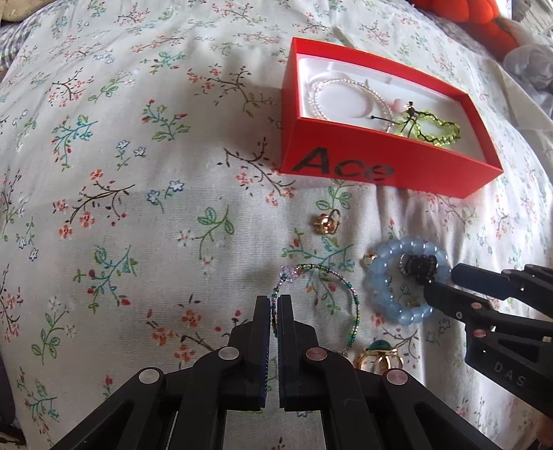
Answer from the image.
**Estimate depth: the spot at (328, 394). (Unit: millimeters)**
61

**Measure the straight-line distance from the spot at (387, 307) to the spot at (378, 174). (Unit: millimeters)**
94

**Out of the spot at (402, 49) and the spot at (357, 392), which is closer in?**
spot at (357, 392)

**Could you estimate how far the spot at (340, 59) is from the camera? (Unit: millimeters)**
167

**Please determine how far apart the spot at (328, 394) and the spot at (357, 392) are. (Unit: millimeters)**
8

